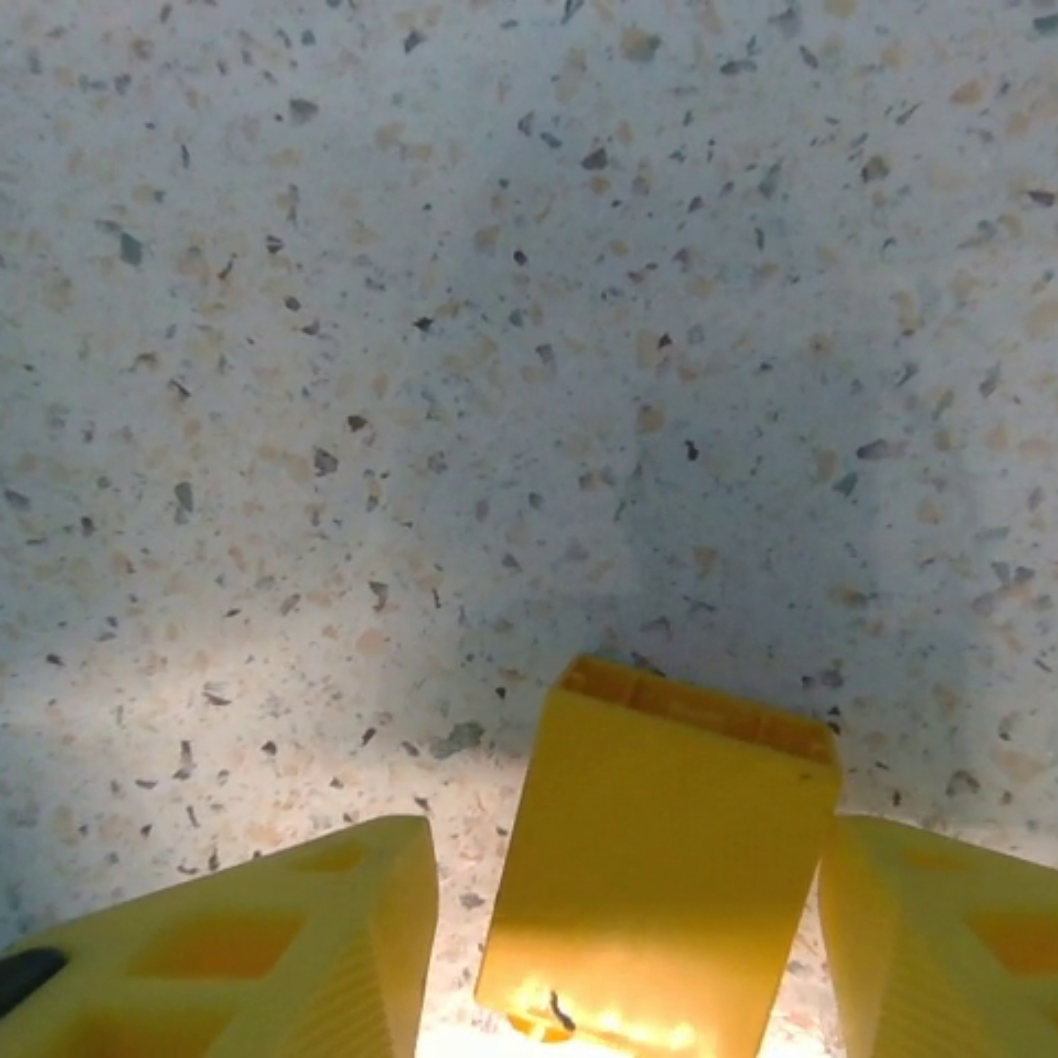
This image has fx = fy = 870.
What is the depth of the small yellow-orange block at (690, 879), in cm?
9.1
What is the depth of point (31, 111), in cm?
10.8
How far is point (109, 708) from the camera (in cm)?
11.6
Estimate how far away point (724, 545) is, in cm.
10.1
